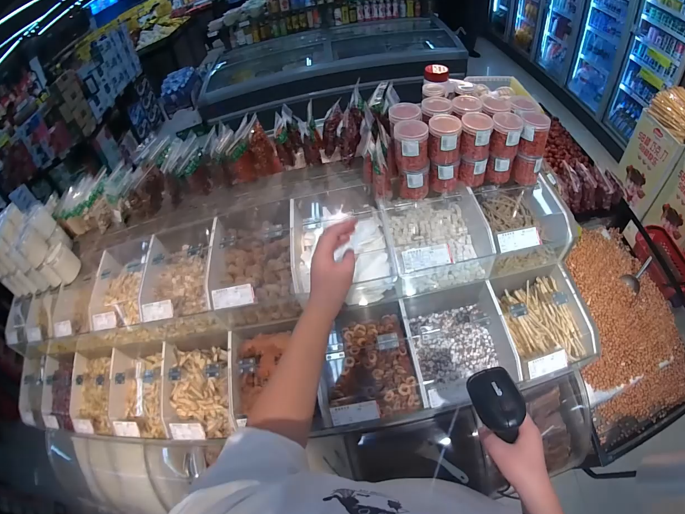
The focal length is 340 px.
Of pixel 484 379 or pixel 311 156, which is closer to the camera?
pixel 484 379

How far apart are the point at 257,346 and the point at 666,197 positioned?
254.1cm

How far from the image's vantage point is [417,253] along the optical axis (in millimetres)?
638

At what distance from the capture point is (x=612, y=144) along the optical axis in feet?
6.908

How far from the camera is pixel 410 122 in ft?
2.027

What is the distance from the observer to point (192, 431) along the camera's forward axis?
633 mm

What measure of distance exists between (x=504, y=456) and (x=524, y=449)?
0.096 ft

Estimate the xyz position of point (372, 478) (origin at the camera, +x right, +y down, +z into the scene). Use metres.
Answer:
(0.055, 0.625, 0.824)

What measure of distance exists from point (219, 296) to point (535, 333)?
68.9 cm

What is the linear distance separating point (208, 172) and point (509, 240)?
28.92 inches

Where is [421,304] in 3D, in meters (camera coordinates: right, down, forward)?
(0.186, 0.114, 0.797)

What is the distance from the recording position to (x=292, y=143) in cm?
81.4

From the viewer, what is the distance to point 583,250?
0.960 meters

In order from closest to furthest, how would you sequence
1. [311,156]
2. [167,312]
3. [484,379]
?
[484,379]
[167,312]
[311,156]

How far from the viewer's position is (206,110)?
2.443m

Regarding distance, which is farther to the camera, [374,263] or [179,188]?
[179,188]

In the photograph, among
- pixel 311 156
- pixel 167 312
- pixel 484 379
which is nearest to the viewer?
pixel 484 379

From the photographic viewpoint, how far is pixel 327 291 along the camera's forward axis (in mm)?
515

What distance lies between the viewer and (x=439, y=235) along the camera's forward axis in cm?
77.8

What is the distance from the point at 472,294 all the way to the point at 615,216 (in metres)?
0.840

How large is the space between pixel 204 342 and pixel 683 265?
2.354 m

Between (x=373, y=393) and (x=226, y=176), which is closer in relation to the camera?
(x=373, y=393)

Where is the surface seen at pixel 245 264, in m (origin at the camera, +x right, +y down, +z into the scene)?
(-0.235, 0.018, 0.800)
